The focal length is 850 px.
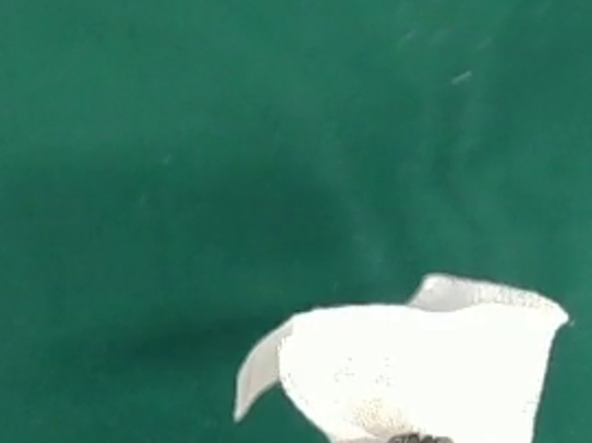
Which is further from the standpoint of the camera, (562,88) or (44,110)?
(562,88)

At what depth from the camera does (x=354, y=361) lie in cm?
14.3

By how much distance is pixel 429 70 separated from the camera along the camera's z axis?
0.778 ft

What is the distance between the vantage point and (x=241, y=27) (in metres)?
0.220

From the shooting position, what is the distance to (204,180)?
0.220 meters

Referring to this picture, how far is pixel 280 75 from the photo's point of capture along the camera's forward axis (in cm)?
22.4

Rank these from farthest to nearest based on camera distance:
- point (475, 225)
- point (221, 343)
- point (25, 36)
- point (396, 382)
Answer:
1. point (475, 225)
2. point (221, 343)
3. point (25, 36)
4. point (396, 382)

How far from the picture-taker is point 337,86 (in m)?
0.229

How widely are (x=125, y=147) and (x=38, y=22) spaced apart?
3.2 cm

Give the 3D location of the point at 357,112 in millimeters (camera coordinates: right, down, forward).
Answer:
(17, -29, 231)

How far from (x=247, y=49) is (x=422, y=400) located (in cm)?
11.0

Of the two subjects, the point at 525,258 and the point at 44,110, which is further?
the point at 525,258

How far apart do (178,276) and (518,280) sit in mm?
102

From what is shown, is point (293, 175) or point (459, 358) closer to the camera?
point (459, 358)

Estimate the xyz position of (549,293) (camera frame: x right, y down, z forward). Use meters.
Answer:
(0.079, 0.022, 0.258)

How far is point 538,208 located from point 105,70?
127mm

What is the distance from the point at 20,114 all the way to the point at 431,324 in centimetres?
10.9

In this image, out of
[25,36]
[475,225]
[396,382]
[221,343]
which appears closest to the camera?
[396,382]

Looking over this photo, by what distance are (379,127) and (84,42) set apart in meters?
0.075

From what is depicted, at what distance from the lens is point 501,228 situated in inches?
9.83

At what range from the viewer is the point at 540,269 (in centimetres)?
25.6

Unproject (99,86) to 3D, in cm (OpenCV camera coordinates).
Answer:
(-4.3, -3.0, 21.0)

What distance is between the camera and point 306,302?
232 mm
